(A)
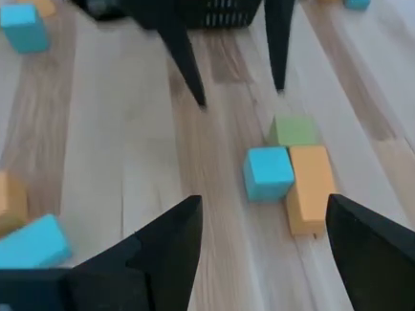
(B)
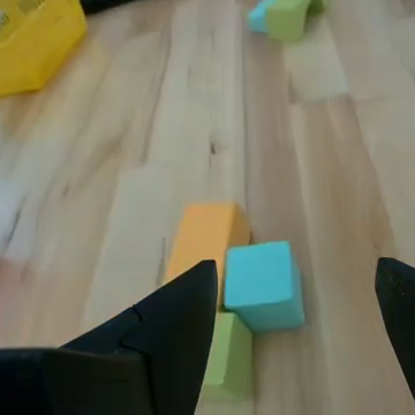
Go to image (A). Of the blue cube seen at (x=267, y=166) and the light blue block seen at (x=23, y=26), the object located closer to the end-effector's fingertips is the blue cube.
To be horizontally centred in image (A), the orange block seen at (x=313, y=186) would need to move left.
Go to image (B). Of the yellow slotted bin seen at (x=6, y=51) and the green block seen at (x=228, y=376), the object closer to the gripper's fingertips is the green block.
